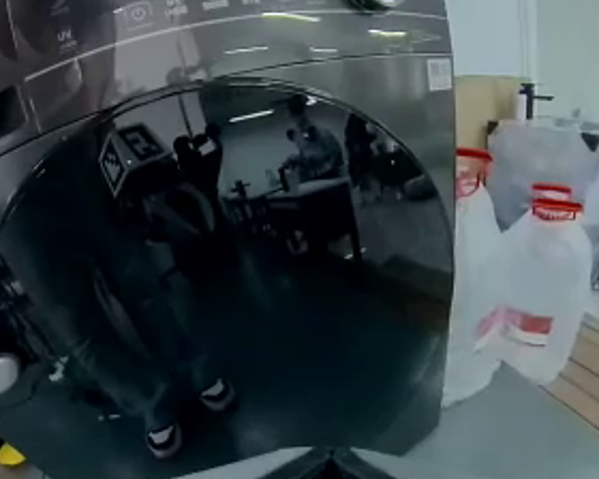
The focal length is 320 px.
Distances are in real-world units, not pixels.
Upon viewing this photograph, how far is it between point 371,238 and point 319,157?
0.105m

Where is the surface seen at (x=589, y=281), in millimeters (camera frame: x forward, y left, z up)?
(600, -698, -75)

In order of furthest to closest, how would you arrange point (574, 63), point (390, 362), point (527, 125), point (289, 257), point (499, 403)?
point (574, 63)
point (527, 125)
point (499, 403)
point (390, 362)
point (289, 257)

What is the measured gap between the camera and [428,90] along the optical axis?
0.314 m

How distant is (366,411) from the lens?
43.3 centimetres

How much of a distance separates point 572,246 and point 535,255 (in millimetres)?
88

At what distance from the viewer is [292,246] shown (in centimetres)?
30.1

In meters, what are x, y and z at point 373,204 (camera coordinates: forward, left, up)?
(0.324, -0.074, 0.037)

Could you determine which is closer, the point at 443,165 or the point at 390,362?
the point at 443,165

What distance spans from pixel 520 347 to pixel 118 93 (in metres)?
0.907

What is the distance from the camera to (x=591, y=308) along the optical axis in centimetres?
111.0

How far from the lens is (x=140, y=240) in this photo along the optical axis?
24.6 centimetres

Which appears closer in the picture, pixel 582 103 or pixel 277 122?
pixel 277 122

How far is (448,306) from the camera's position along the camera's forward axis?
1.433 ft

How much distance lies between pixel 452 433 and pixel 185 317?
613 mm

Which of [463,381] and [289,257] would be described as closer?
[289,257]

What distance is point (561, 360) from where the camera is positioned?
0.664 meters

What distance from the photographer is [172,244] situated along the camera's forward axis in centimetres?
25.8

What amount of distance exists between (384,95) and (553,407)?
0.770m

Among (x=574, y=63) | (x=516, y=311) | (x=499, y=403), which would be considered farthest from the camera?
(x=574, y=63)

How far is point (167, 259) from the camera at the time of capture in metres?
0.260

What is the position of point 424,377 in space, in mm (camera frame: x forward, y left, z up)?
(475, -207, -226)

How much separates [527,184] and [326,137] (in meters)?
1.326
